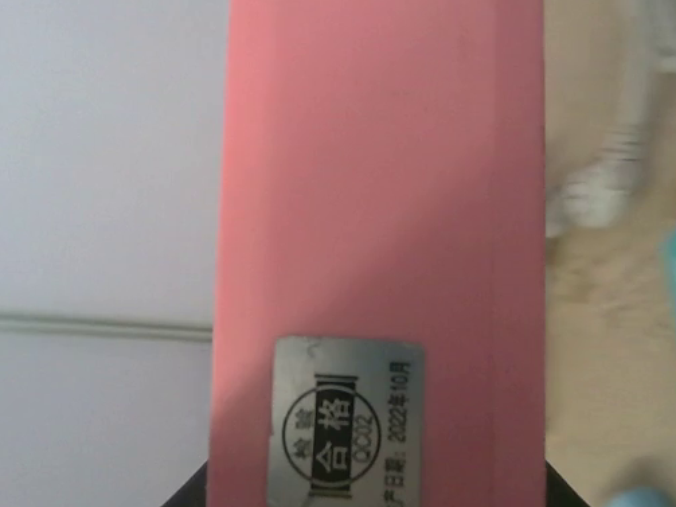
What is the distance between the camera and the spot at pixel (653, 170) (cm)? Roughly 26.8 centimeters.
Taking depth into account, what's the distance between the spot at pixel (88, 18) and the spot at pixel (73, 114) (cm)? Roughly 12.5 centimeters.
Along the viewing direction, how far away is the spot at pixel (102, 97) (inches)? Roughly 22.3 inches.
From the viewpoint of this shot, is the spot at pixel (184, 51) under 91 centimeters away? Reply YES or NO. YES.
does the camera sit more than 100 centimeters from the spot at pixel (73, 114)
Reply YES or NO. NO.
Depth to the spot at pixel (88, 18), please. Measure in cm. Roughly 49.1 centimeters.
